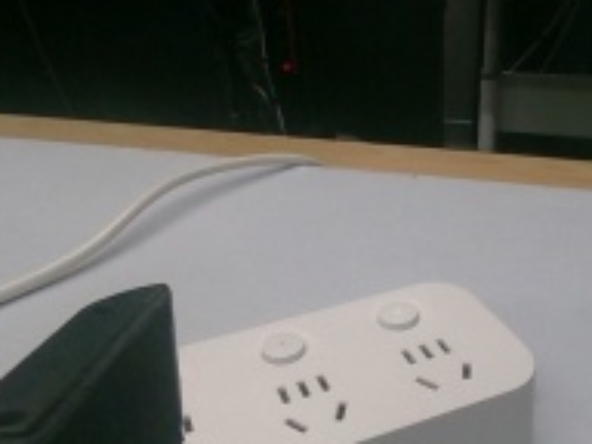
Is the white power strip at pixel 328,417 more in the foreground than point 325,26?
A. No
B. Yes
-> B
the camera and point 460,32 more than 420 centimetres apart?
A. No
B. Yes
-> A
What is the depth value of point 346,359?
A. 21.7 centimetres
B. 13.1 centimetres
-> A
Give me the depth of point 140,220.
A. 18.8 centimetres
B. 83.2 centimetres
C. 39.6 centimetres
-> C
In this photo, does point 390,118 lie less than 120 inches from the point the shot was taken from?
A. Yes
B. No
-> A
